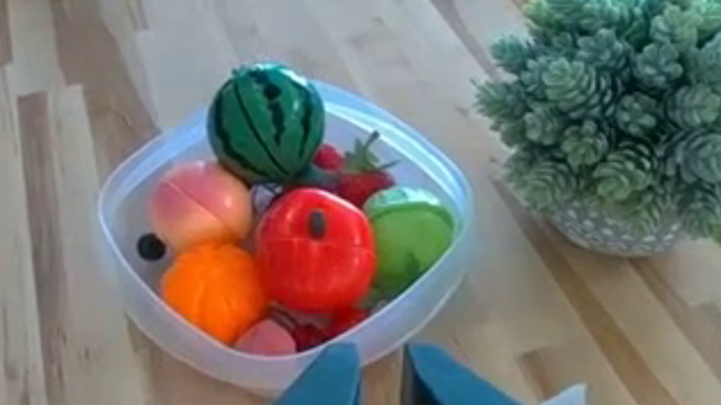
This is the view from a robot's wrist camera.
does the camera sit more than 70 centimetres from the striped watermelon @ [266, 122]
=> Nope
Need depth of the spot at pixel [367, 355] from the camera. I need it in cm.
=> 37.4 centimetres
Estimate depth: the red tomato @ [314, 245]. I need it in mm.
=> 367 millimetres
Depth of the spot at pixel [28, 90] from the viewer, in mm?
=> 533 millimetres
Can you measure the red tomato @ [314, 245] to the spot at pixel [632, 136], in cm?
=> 15.8 centimetres
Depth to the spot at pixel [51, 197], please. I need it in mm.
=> 457 millimetres
